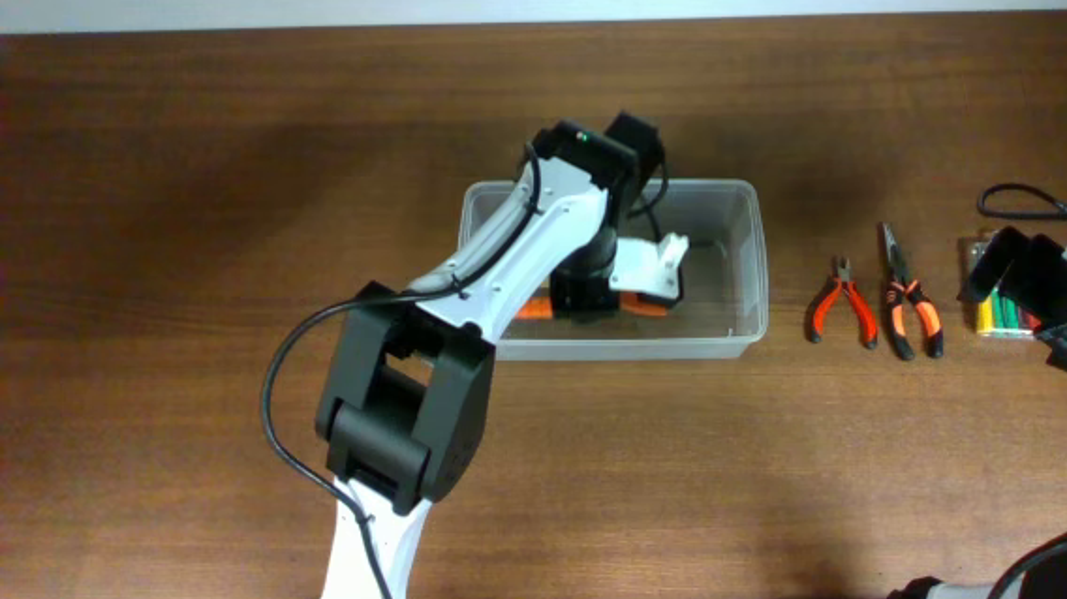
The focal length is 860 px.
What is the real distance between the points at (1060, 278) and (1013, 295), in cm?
3.6
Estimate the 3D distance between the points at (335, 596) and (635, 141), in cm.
42.9
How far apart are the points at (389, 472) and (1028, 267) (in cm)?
51.8
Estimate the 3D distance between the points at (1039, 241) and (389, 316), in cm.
52.2
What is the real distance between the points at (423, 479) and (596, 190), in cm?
23.5
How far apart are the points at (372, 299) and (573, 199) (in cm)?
16.8
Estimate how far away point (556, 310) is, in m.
0.792
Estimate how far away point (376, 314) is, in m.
0.509
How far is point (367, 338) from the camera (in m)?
0.513
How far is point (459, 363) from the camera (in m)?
0.498
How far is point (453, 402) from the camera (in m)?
0.505
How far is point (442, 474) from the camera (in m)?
0.521
